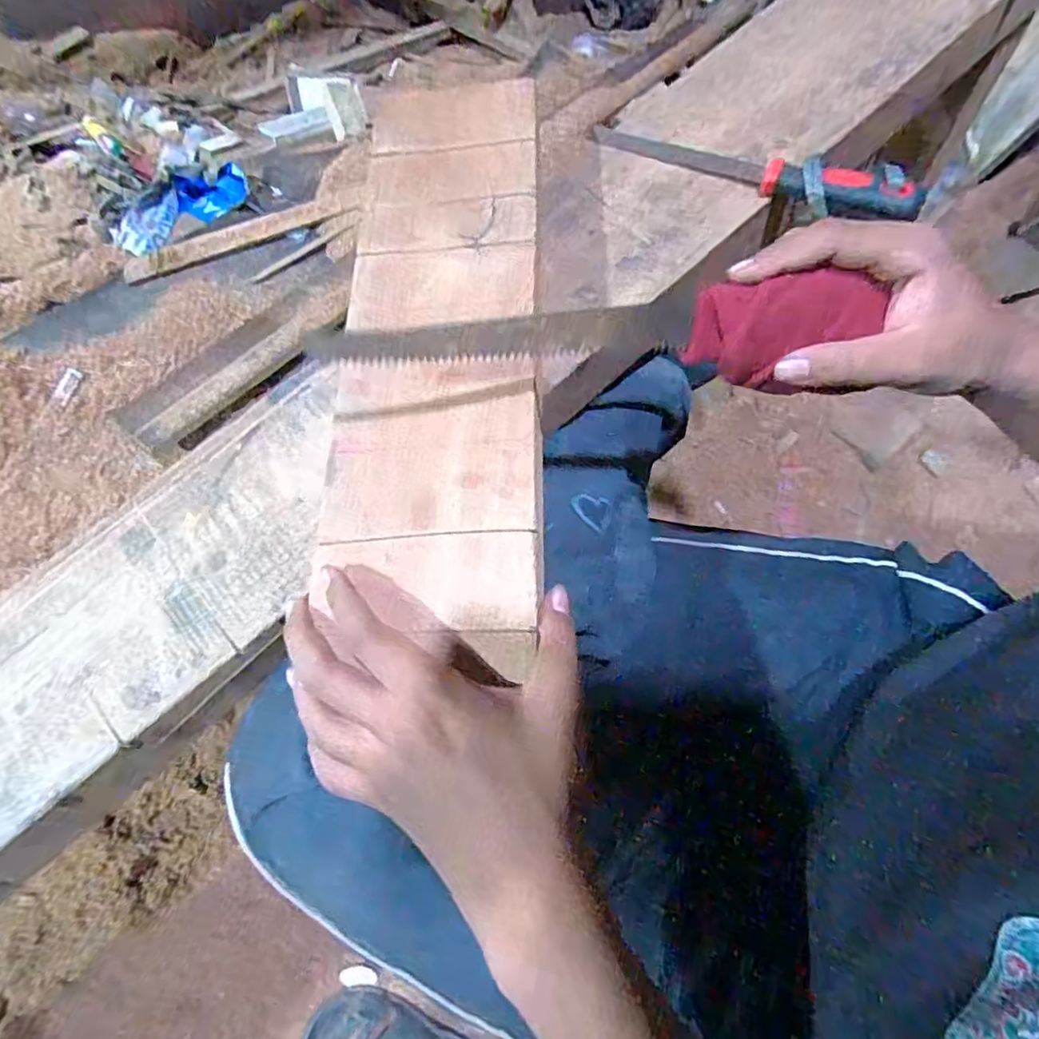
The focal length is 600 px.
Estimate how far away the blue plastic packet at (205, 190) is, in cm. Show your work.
Edge pixels: (177, 202), (248, 185)
Real span: about 11.8 cm
Span in the image = sqrt((248 - 177)^2 + (202 - 185)^2) = 73 px
Distance = focal length * real span / span in the image = 600 * 11.8 / 73 = 97.0 cm
